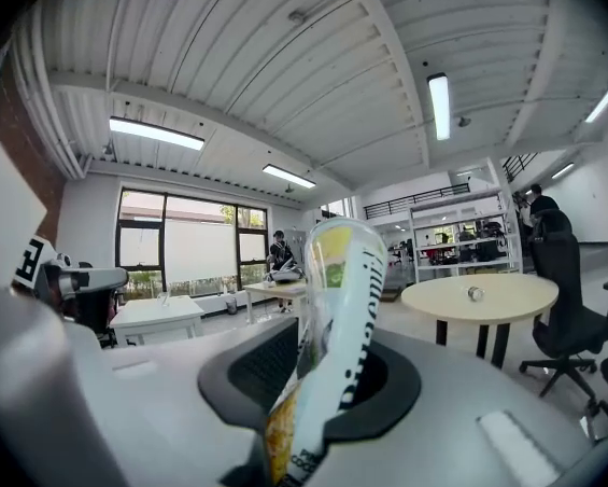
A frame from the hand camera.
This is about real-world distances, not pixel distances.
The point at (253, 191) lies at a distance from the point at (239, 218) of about 0.76 m.
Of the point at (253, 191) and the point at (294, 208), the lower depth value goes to the point at (253, 191).
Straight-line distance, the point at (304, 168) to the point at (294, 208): 1.85 m.
